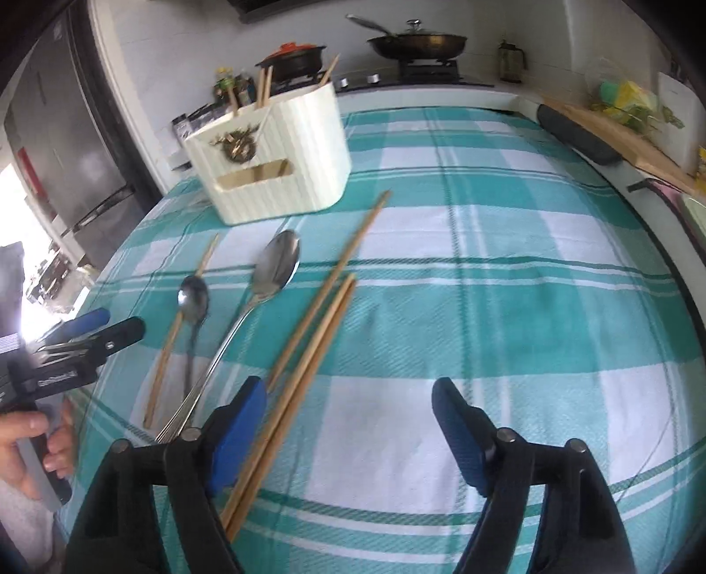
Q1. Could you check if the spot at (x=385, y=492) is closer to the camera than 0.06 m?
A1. Nope.

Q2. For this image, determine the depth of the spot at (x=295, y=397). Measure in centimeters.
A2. The spot at (x=295, y=397) sits about 15 cm away.

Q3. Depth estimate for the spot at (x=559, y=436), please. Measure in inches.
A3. The camera is 4 in from the spot at (x=559, y=436).

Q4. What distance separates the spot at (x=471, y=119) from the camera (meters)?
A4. Roughly 0.42 m from the viewpoint.

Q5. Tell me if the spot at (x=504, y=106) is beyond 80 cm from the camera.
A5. Nope.

